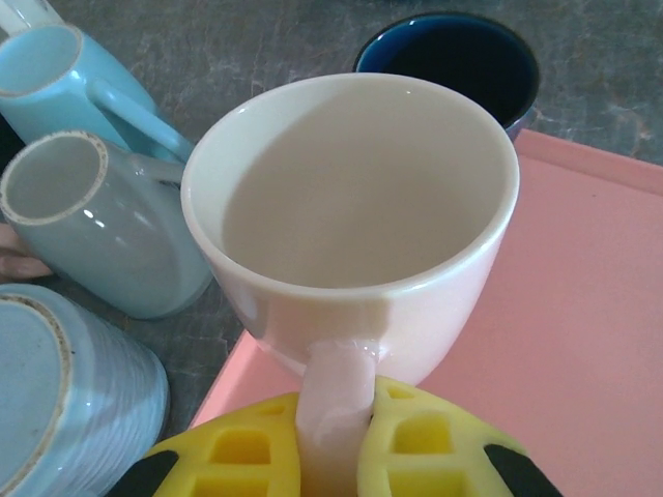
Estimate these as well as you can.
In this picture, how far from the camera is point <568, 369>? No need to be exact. Approximately 0.21 m.
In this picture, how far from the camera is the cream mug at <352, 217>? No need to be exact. Approximately 0.14 m.
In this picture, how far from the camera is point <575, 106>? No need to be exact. Approximately 0.29 m.
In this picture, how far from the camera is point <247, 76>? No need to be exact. Approximately 0.34 m.
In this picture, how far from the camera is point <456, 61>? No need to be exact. Approximately 0.23 m.
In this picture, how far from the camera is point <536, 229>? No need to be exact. Approximately 0.25 m.
